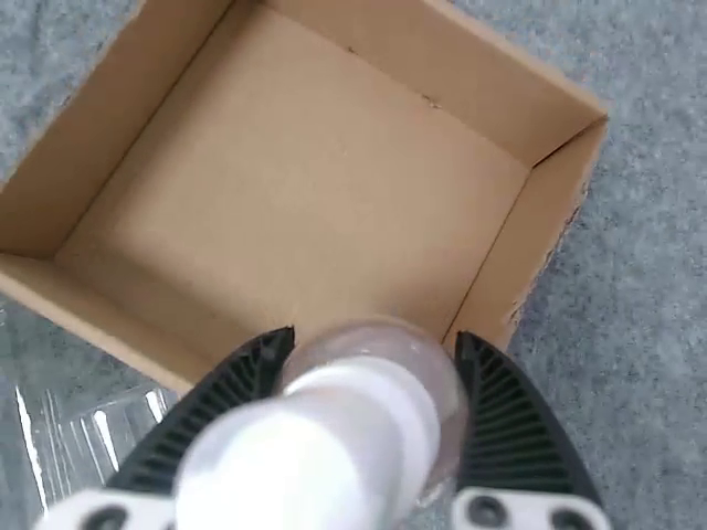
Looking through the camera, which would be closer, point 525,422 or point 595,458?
point 525,422

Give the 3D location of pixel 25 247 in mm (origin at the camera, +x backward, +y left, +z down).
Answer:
(-184, 125, -7)

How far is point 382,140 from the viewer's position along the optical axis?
228mm

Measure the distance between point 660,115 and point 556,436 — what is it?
22.5cm

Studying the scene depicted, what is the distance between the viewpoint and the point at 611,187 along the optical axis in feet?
0.797

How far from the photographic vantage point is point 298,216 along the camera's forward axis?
21.9 cm

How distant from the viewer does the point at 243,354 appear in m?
0.118

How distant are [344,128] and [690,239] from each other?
0.177m

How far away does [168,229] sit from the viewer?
0.691 ft

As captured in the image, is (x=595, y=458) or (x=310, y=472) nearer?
(x=310, y=472)

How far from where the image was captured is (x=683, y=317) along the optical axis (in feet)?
0.779

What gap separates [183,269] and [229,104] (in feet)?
0.249

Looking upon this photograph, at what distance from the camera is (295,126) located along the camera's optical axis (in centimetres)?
22.4

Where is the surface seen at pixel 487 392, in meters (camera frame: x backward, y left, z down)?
(-0.108, -0.027, 0.027)

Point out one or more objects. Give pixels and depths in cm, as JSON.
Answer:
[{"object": "box", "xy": [299, 188], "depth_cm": 22.1}]

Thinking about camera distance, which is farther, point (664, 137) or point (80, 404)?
point (664, 137)

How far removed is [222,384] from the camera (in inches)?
4.24

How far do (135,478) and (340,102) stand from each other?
18.4 centimetres
